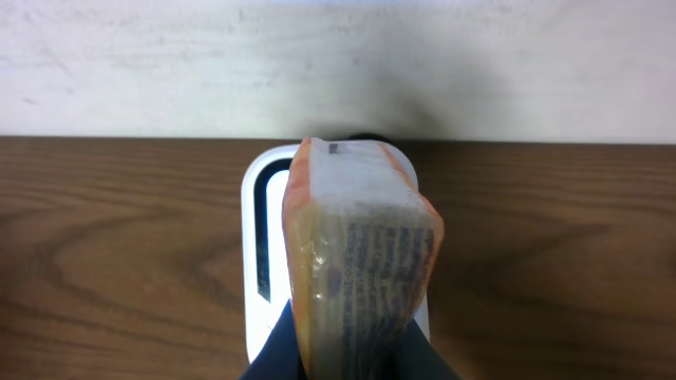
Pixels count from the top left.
Work out how far the white scanner @ [259, 211] is from the camera's viewpoint. (Unit: cm)
Answer: 15.6 centimetres
which is nearer, the packet @ [364, 253] or the surface at [466, 41]
Answer: the packet @ [364, 253]
Let me know how far beyond the surface at [375, 306] the surface at [459, 339] sits along the viewing direction. (Unit: cm)
Answer: 15.1 centimetres
Where along the depth axis is the surface at [453, 186], counting from the camera? (Unit: cm)
Answer: 25.3 centimetres
What's the z-distance of the surface at [249, 120] from the camera? (Unit: cm)
Answer: 25.3 centimetres
